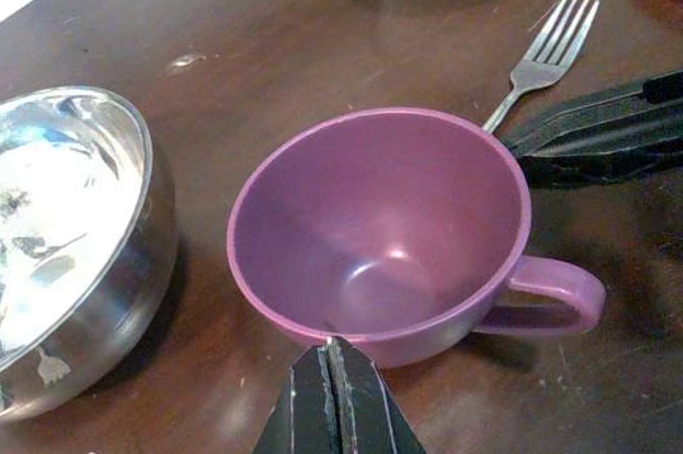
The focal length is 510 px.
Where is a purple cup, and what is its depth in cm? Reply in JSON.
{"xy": [380, 230], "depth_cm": 23.0}
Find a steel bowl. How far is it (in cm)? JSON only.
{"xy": [24, 239], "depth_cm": 26.2}
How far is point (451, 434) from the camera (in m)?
0.192
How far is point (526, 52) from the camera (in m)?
0.281
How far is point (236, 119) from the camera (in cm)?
32.4
